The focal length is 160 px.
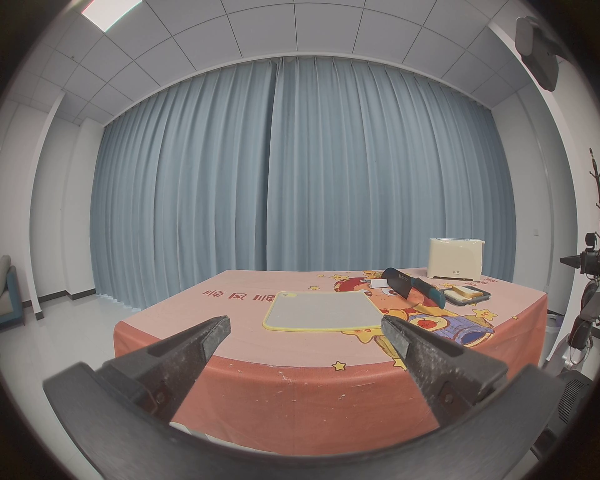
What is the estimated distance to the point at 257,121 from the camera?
4.014 ft

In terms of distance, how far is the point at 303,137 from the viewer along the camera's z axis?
1.24 meters

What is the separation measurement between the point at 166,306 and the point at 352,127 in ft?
5.43

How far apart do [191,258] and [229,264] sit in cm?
39.6

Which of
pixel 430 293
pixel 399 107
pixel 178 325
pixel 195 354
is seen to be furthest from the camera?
pixel 399 107

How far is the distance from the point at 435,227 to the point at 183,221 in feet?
7.52

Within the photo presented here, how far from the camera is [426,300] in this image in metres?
0.36

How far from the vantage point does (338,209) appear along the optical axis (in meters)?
1.24

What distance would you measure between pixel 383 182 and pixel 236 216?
123.4 centimetres

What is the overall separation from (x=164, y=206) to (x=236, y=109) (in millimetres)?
1161

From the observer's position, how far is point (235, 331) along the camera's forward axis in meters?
0.27

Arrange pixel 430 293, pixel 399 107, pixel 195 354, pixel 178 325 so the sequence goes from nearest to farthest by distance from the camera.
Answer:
pixel 195 354 → pixel 178 325 → pixel 430 293 → pixel 399 107

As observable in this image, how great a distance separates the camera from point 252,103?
1224mm

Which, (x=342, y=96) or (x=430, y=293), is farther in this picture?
(x=342, y=96)

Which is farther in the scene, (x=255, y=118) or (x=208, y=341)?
(x=255, y=118)

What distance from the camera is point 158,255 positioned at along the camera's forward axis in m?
1.30

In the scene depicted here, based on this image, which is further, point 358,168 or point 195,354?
point 358,168

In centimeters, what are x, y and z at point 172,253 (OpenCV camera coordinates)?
(-121.7, 13.6, 129.8)

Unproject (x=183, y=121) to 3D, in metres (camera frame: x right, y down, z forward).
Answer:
(-1.245, -1.260, 1.257)

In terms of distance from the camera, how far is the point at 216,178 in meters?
1.24

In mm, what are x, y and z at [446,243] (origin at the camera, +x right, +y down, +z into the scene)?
(571, 16, 507)

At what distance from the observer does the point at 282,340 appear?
0.25 meters

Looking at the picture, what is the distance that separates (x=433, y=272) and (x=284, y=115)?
156.4 centimetres
